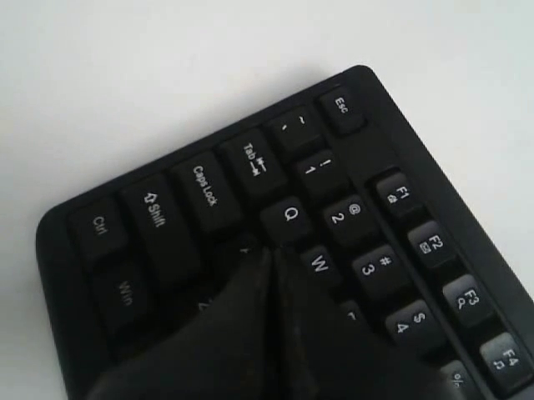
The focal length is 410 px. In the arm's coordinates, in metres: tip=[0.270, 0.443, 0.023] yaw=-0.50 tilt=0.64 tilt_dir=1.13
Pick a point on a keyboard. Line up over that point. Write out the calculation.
Keyboard: at (325, 174)
Going straight down, the gripper lands at: (272, 299)
Gap right in the picture: about 0.019 m
Gap up in the picture: about 0.041 m
Picture right, in the arm's axes = (cos(yaw), sin(yaw)) = (cos(-0.50), sin(-0.50)) = (0.878, -0.479)
Picture up, in the arm's axes = (-sin(yaw), cos(yaw)) = (0.479, 0.878)
Move = gap right * picture right + gap up * picture up = 0.019 * (0.878, -0.479) + 0.041 * (0.479, 0.878) = (0.036, 0.027) m
Goal = tip + move = (0.270, 0.443) + (0.036, 0.027) = (0.306, 0.470) m
Length of the move = sqrt(0.036^2 + 0.027^2) = 0.045 m
Lined up before the move (within 0.02 m)? 0.045 >= 0.02, so no
